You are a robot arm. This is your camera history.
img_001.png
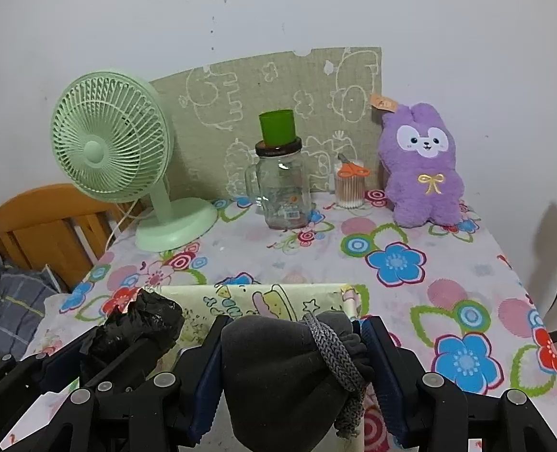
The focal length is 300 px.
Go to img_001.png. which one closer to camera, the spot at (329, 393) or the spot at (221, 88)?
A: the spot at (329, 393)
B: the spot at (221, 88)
A
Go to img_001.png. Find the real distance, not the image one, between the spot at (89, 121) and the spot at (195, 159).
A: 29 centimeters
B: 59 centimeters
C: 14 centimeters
A
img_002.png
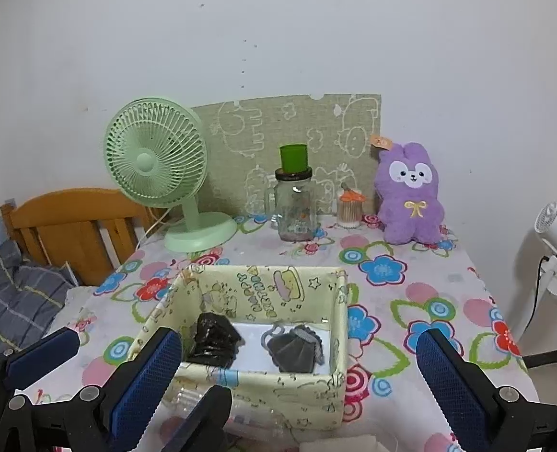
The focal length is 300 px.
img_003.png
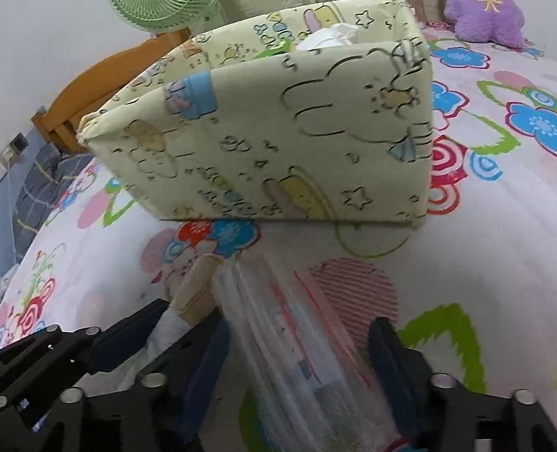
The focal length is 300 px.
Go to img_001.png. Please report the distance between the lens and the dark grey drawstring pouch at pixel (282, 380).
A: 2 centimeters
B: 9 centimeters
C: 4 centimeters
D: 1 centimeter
B
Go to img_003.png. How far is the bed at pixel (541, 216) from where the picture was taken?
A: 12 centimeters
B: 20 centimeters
A
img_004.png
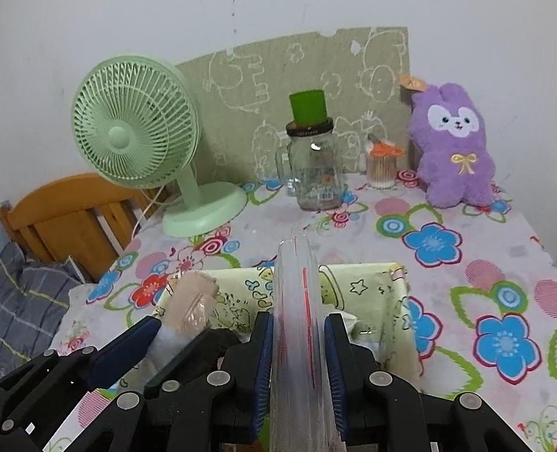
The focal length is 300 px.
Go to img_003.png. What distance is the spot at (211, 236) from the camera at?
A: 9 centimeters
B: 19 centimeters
B
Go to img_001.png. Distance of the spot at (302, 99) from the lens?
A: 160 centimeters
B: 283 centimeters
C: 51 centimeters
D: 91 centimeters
C
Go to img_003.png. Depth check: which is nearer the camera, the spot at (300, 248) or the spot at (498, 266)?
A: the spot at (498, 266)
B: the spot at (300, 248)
A
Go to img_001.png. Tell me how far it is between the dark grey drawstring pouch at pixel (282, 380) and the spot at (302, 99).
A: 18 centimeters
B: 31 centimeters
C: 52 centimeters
C
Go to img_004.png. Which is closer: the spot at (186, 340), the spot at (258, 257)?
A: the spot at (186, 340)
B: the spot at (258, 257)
A
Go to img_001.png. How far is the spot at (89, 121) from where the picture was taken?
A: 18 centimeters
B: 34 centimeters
B
